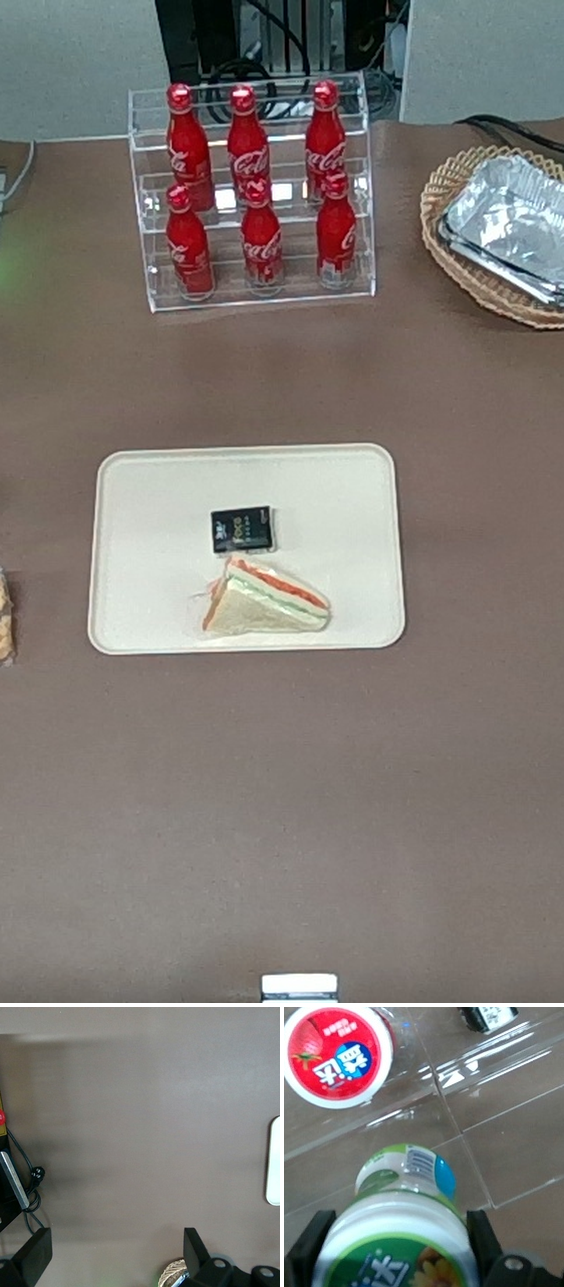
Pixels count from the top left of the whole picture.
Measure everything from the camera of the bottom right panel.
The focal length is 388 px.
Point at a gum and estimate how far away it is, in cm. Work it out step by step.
Position in the image: (396, 1266)
Edges: (325, 1237), (468, 1237)
Size in the image = 468 - 325 = 143 px
Real size ~ 4.5 cm
Distance = focal length * real size / size in the image = 388 * 4.5 / 143 = 12.2 cm
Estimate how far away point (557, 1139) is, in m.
0.370
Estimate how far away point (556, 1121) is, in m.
0.367
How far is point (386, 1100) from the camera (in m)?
0.359
